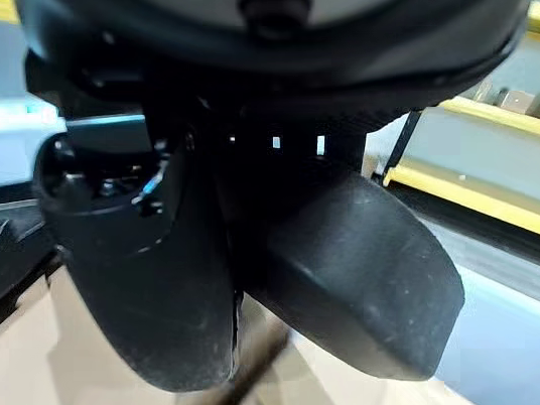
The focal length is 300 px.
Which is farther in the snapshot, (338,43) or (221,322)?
(221,322)

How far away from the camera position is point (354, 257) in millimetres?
72

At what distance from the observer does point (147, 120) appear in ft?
0.185

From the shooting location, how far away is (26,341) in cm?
18.3

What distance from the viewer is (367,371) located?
0.267 ft

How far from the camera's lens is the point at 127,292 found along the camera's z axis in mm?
62

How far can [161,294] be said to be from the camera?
6.4 centimetres

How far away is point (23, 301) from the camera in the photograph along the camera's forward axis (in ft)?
0.667

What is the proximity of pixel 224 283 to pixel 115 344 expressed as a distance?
1.20 inches

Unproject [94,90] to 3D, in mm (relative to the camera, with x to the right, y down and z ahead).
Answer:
(-30, -19, 53)

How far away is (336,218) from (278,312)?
1.24 inches

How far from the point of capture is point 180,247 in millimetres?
60

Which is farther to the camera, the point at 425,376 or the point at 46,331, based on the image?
the point at 46,331

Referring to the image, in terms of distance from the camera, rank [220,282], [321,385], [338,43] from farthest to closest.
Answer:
[321,385] → [220,282] → [338,43]

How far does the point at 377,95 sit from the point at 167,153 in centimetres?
4.0

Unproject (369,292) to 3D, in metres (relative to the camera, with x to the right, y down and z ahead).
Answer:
(0.023, 0.021, 0.070)

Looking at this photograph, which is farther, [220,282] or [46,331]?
[46,331]

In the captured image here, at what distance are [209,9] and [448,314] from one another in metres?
0.090

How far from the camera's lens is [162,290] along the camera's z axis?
6.4cm

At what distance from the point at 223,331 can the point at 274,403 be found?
0.437ft

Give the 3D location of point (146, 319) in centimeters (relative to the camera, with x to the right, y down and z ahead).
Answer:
(-2.8, 2.6, 6.7)

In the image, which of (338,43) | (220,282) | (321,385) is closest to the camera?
(338,43)
